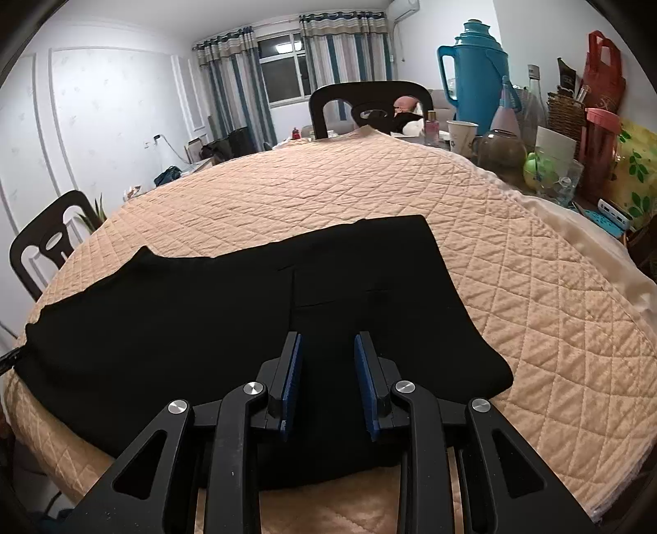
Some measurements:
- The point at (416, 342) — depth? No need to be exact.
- 12 cm
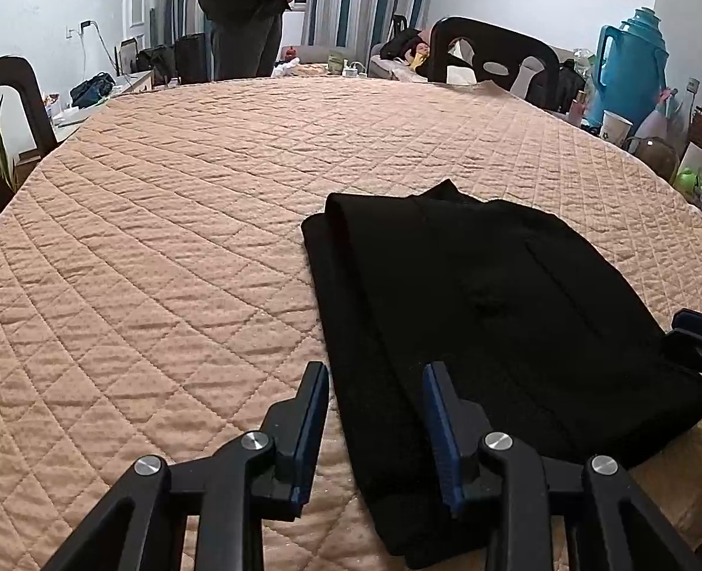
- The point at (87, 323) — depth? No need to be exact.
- 17 cm
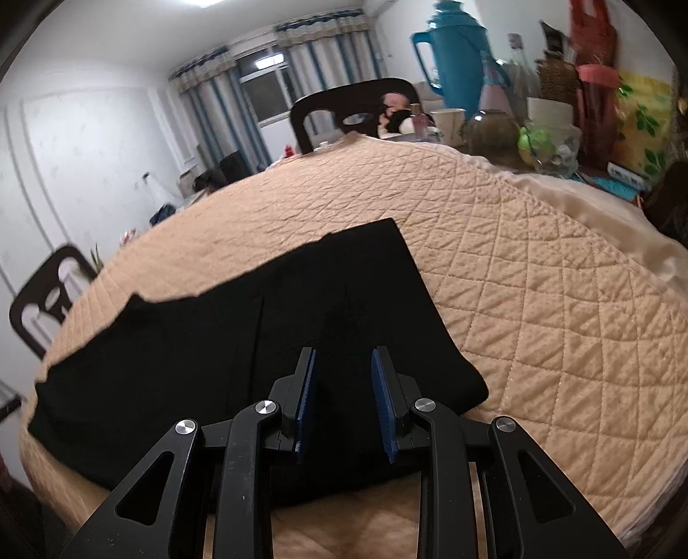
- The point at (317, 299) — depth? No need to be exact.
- 17 cm
